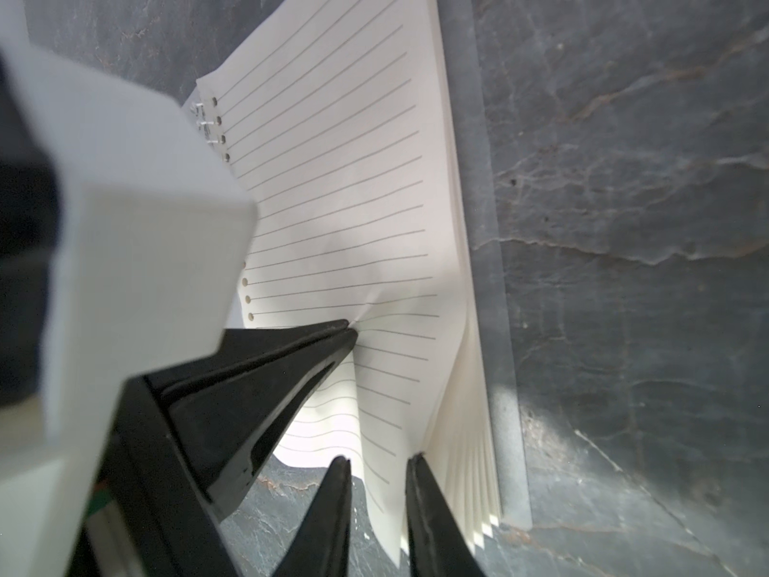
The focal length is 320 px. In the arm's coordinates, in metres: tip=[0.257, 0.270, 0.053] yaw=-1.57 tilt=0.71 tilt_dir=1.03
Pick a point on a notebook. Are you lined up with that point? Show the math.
Notebook: pixel (325, 115)
Spot straight below the gripper: (437, 416)
Gap right in the image ≈ -0.055 m
Gap up in the image ≈ 0.114 m
Image right, in the arm's axes = (cos(yaw), sin(yaw)) = (cos(-1.57), sin(-1.57)) = (0.001, -1.000)
Image up, in the arm's axes = (-sin(yaw), cos(yaw)) = (1.000, 0.001)
Move = gap right × image right + gap up × image up = -0.055 × (0.001, -1.000) + 0.114 × (1.000, 0.001) = (0.114, 0.055) m
New position = tip + move = (0.257, 0.270) + (0.114, 0.055) = (0.371, 0.325) m
Length of the move = √(0.114² + 0.055²) = 0.127 m
Lined up (within 0.02 m)? 0.127 ≥ 0.02, so no
